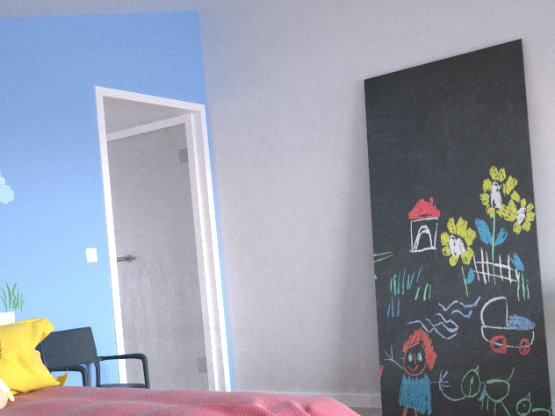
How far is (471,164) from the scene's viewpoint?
14.4ft

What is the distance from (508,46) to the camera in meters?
4.33

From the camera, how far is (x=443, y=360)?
4.34m

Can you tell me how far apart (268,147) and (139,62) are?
40.3 inches

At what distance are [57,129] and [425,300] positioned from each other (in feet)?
7.65

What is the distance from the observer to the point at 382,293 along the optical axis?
15.1 ft

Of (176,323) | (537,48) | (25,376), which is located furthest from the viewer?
(176,323)

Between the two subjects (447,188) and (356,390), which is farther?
(356,390)

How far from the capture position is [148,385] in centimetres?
422

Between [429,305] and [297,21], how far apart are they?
2061 mm

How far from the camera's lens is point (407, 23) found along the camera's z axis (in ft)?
15.5

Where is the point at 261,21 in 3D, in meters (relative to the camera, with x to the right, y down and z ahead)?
(-0.11, -1.27, 5.35)

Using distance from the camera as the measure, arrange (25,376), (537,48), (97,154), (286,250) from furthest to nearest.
(286,250) > (97,154) > (537,48) > (25,376)

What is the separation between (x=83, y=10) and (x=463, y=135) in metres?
2.34

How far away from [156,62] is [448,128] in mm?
2002

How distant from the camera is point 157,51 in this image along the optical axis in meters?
5.26

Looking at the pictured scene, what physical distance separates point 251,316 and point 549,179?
7.11ft

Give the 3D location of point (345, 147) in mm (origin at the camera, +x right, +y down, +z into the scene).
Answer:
(425, -383, 4951)

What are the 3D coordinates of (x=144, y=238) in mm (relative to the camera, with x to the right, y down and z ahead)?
(-997, 227, 5773)

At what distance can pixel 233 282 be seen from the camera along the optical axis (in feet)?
17.9

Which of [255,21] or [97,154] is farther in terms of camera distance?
[255,21]

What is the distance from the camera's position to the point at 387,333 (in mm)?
4557

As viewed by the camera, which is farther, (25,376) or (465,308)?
(465,308)
